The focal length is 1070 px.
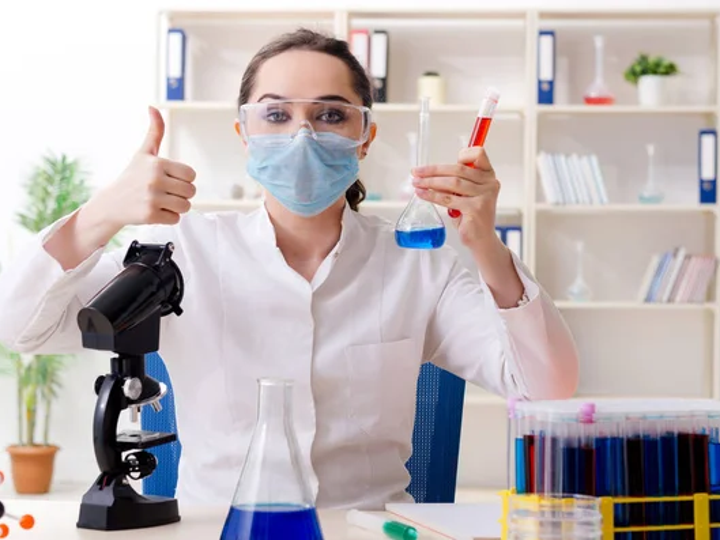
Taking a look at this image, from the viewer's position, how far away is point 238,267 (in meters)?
1.88

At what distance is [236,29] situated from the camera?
4921 mm

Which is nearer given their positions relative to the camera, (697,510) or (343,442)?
(697,510)

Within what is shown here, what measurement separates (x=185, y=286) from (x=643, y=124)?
3440mm

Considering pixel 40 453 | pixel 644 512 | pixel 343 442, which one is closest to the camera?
pixel 644 512

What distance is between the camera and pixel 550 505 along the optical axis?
1.05m

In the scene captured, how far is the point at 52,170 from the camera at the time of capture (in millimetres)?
4756

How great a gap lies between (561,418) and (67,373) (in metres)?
4.16

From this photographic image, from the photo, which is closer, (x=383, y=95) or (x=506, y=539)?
(x=506, y=539)

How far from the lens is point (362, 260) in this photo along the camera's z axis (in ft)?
6.43

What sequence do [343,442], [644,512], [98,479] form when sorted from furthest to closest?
[343,442] → [98,479] → [644,512]

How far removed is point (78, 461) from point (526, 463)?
4153 mm

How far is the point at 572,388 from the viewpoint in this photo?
5.81 ft

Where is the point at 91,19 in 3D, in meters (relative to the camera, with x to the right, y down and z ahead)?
(-1.24, -1.16, 4.95)

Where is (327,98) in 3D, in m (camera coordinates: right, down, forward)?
(-0.06, -0.30, 1.88)

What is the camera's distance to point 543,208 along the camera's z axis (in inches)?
181

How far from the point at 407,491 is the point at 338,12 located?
309cm

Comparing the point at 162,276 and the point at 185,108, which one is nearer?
the point at 162,276

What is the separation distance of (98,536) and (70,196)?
361 centimetres

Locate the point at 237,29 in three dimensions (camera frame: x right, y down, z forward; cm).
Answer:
(-56, -111, 492)

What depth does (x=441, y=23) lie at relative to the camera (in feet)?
16.0

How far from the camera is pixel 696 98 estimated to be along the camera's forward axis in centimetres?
486

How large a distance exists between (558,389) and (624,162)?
3.29 m
